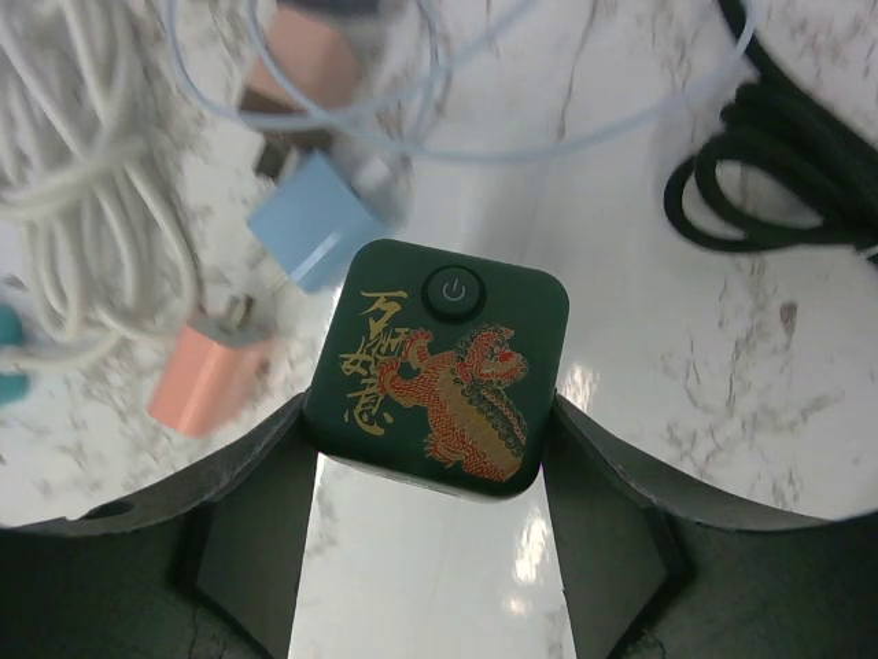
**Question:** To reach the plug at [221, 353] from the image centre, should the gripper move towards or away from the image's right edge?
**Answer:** Away from

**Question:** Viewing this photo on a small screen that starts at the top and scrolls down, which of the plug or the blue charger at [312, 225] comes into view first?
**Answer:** The blue charger

